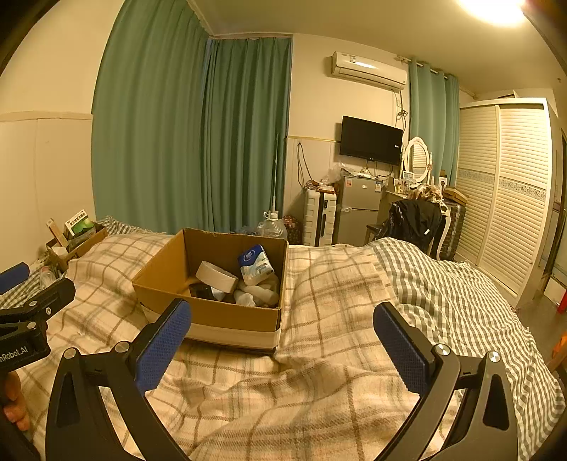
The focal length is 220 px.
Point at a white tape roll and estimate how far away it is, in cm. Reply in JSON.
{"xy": [209, 274], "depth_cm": 35.0}
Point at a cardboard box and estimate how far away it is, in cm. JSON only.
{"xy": [168, 274], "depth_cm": 35.4}
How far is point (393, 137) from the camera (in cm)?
198.1
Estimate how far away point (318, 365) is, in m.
0.203
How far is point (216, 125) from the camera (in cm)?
204.0
